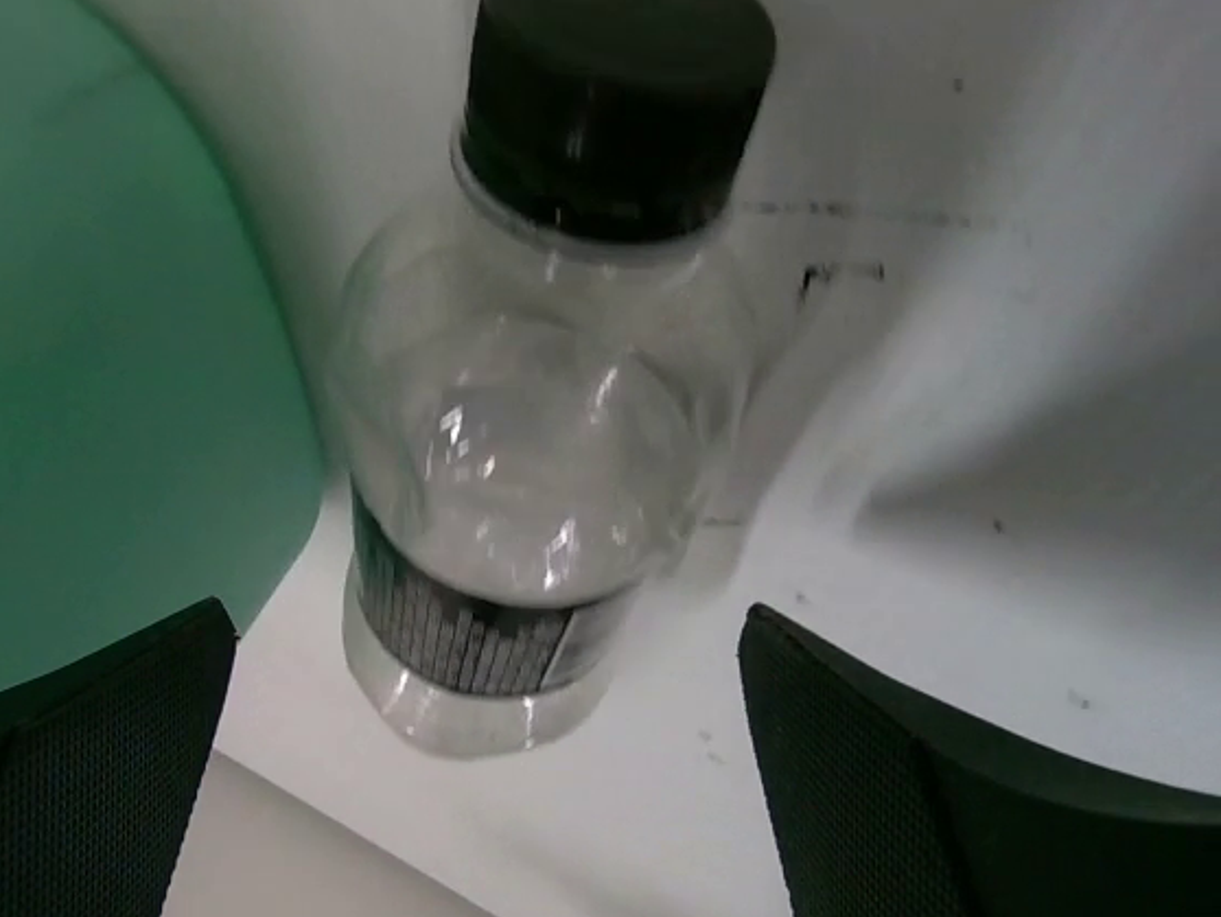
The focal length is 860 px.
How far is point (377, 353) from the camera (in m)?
0.106
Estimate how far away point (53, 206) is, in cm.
13.8
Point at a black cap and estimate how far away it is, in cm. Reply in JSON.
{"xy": [615, 93], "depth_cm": 7.2}
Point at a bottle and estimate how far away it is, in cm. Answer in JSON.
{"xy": [548, 338], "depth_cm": 9.4}
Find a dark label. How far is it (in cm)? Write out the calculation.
Position in the image: (469, 644)
Opposite edges: (359, 578), (596, 662)
Apparent span = √((596 − 359)² + (662 − 578)²) = 251 px
Actual span ≈ 4.3 cm
Distance from the camera = focal length × actual span ÷ apparent span = 860 × 4.3 ÷ 251 = 14.7 cm
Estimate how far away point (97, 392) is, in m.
0.152
